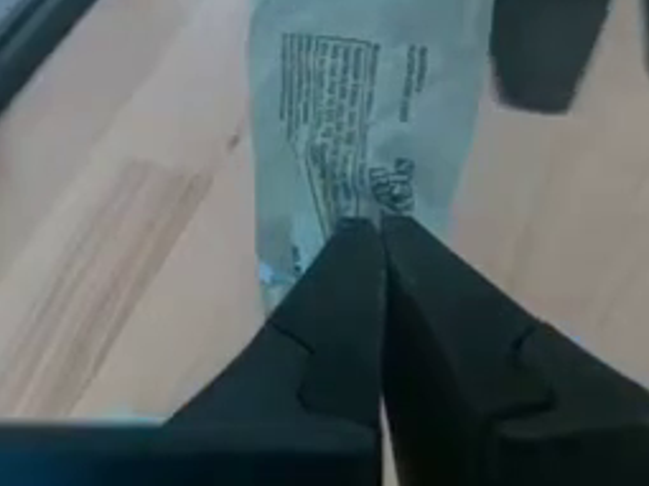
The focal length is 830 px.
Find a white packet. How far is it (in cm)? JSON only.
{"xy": [372, 19], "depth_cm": 11.6}
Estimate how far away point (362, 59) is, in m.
0.12
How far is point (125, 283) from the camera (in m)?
0.24
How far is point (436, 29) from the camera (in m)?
0.12
